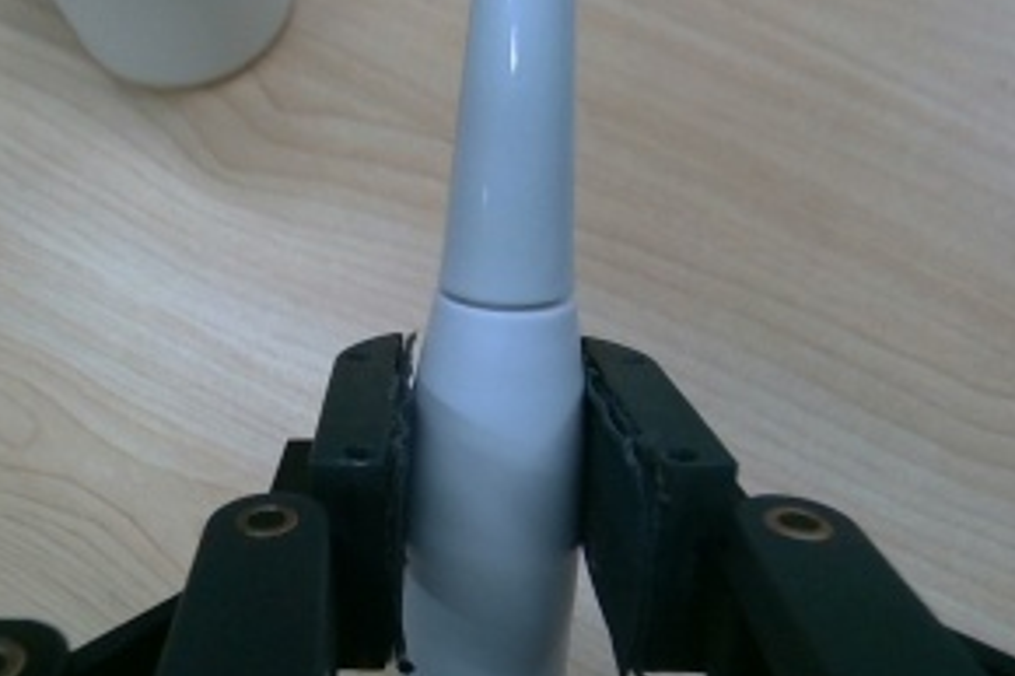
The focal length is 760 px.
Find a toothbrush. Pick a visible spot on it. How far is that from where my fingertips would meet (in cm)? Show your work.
Where the fingertips would meet: pixel (485, 394), depth ≈ 11.2 cm
Toothbrush: pixel (495, 460), depth ≈ 8.7 cm
Ahead = object depth − fingertip depth = 8.7 − 11.2 = -2.5 cm
Right of the fingertips ≈ -0.1 cm
Down from the fingertips ≈ 0.6 cm
Distance = √(ahead² + right² + down²) = √((-2.5)² + (-0.1)² + 0.6²) = 2.6 cm
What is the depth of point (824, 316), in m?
0.202
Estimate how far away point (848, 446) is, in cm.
19.0
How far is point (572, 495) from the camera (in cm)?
9.2
